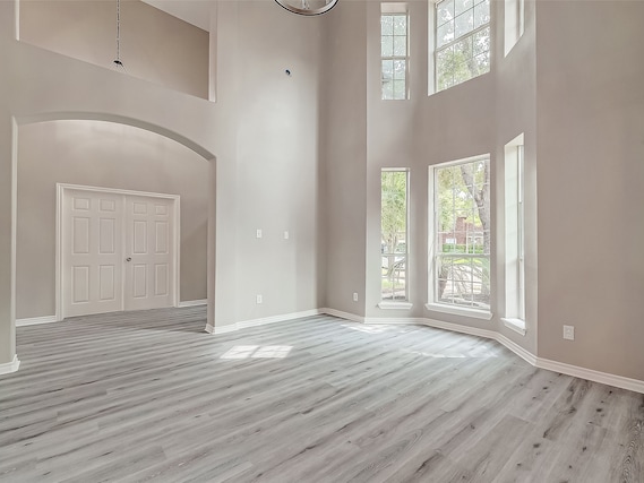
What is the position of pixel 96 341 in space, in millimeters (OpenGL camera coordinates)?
(-2694, -1192, -4065)

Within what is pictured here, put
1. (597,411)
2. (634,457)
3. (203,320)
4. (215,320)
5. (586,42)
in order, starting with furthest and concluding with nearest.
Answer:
(203,320)
(215,320)
(586,42)
(597,411)
(634,457)

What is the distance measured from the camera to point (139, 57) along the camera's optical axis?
19.7ft

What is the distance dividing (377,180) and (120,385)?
12.9 feet

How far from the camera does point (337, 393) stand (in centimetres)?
264

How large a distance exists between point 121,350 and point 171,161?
378 cm

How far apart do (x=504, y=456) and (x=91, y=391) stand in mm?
2929

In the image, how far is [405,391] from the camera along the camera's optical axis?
2.66 meters

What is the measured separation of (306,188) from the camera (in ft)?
18.0

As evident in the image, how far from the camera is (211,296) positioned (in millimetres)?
4496

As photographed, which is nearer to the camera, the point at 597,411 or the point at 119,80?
the point at 597,411

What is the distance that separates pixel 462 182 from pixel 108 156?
5.59m

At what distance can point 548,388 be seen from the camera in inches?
109

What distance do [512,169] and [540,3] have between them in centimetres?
160

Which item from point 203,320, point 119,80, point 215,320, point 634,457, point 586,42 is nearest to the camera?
point 634,457

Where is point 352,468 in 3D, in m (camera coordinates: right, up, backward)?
(0.16, -1.18, -1.75)

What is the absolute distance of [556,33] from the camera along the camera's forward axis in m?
3.17

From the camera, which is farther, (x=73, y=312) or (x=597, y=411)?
(x=73, y=312)

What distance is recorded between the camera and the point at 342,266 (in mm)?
5405

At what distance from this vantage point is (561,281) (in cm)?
314

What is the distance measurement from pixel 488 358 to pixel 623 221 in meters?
1.72

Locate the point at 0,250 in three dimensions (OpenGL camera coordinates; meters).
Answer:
(-2.87, -0.08, -3.04)

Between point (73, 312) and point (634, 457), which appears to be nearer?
point (634, 457)
